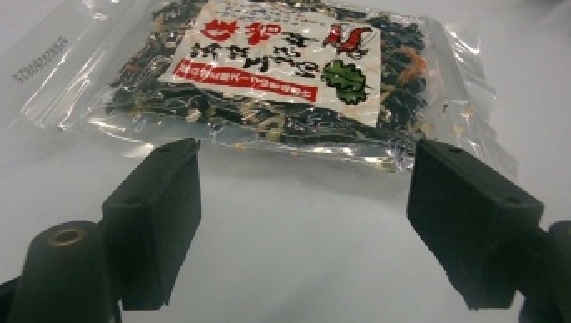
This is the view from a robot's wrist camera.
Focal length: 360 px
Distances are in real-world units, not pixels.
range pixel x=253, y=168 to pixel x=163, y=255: 4.2 in.
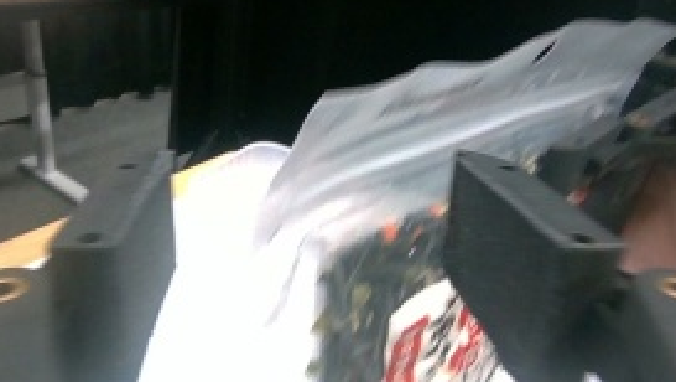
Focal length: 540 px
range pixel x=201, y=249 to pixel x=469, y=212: 16.2 in.
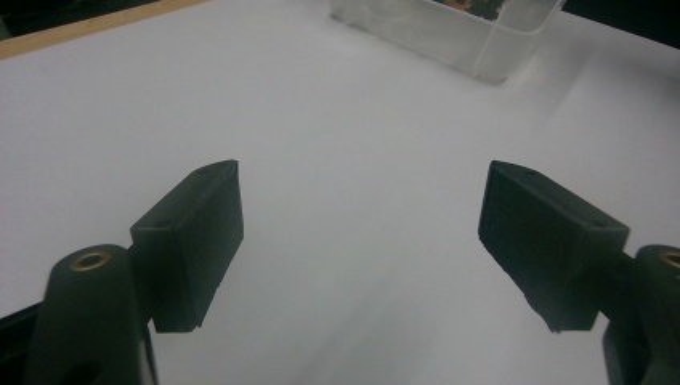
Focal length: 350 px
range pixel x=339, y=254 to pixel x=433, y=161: 4.3 in.
